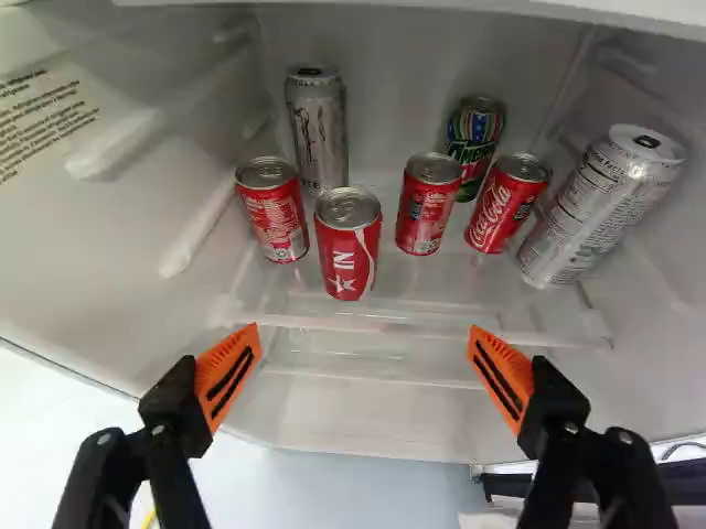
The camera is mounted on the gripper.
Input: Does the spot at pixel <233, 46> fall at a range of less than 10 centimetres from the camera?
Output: No.
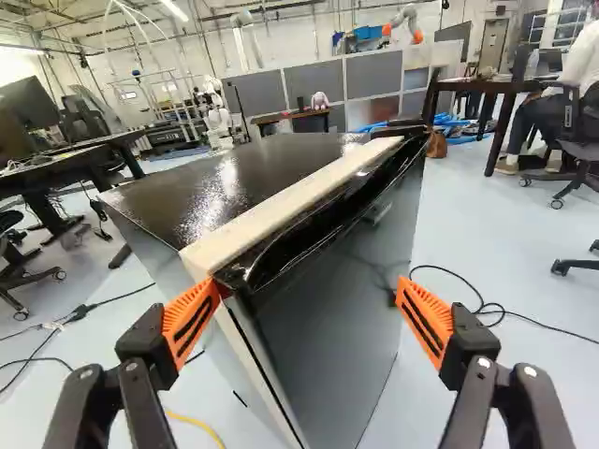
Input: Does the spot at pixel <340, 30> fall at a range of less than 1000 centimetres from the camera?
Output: Yes.
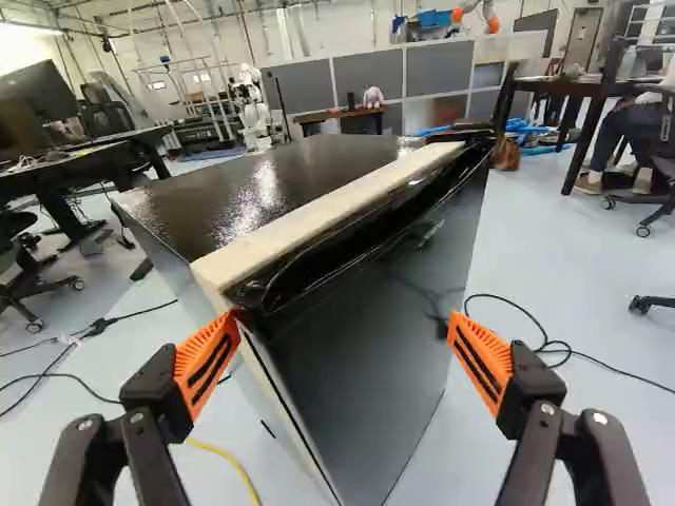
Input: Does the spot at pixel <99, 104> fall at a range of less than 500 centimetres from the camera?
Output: Yes.
